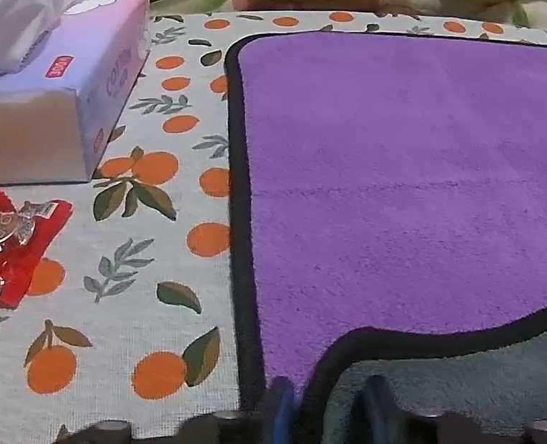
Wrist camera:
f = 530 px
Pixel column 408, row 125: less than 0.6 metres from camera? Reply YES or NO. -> YES
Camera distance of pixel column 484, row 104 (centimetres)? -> 32.0 centimetres
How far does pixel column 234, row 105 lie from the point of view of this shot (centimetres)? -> 30.8 centimetres
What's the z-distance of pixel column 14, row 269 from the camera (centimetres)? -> 21.5 centimetres
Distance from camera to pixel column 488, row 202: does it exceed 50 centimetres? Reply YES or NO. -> NO
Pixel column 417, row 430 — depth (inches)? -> 3.8 inches
